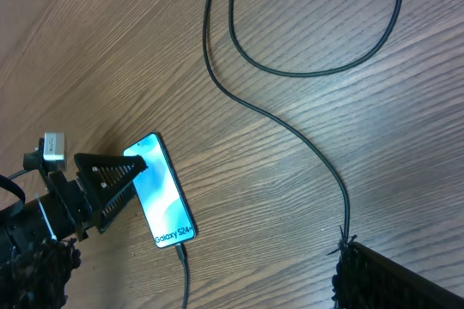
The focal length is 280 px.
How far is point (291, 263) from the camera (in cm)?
32.7
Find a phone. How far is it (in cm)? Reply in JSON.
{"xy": [162, 200], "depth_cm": 40.0}
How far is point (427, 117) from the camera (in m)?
0.258
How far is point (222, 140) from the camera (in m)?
0.359
